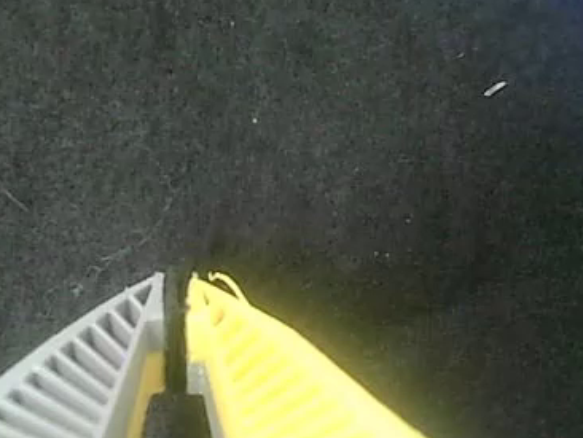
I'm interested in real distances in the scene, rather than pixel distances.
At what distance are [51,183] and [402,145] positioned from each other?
0.141 ft

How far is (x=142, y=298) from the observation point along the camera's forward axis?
3.58 inches

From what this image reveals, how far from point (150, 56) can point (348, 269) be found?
3.5 centimetres

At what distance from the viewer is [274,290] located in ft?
0.289

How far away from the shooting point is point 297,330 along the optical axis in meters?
0.091

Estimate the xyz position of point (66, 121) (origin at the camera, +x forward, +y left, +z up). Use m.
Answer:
(0.086, 0.027, 0.012)

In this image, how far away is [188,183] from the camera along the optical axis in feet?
0.284

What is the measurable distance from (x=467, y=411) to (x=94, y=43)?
2.51 inches

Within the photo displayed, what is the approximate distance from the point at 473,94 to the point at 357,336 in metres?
0.033

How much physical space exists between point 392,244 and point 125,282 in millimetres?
33

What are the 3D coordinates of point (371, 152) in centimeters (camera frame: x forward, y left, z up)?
(8.7, -1.0, 0.8)

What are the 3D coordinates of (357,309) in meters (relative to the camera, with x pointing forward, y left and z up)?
(0.089, -0.008, -0.011)

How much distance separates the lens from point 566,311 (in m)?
0.090

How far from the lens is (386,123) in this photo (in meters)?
0.087

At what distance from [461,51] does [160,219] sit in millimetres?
42

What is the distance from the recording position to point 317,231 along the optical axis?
3.46 inches

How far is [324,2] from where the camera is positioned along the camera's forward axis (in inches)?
3.38

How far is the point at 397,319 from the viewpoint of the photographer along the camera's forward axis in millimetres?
89
